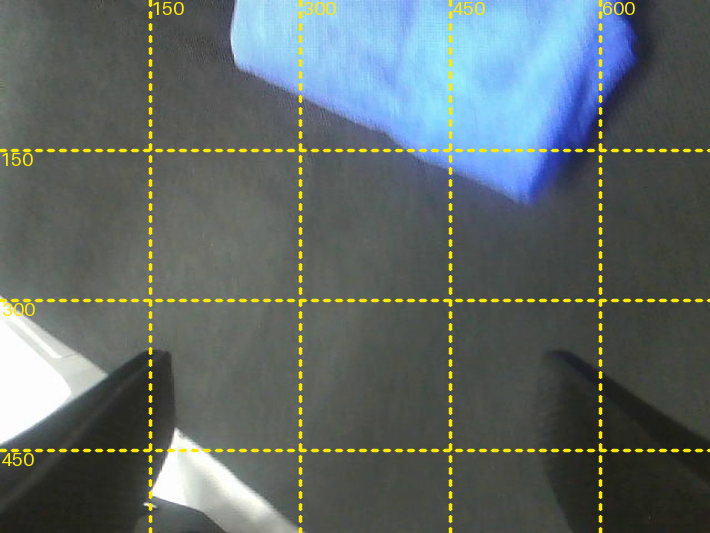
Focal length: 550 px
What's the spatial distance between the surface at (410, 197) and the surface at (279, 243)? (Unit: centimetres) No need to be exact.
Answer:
8 centimetres
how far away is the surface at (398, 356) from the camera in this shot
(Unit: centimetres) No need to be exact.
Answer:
29 centimetres
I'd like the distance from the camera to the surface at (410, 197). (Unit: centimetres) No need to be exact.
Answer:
28 centimetres
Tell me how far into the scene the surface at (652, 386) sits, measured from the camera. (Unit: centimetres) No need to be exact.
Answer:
24 centimetres
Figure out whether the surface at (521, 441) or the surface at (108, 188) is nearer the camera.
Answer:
The surface at (521, 441)
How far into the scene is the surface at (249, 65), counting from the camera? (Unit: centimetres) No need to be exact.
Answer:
28 centimetres
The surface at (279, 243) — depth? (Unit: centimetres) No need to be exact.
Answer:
32 centimetres
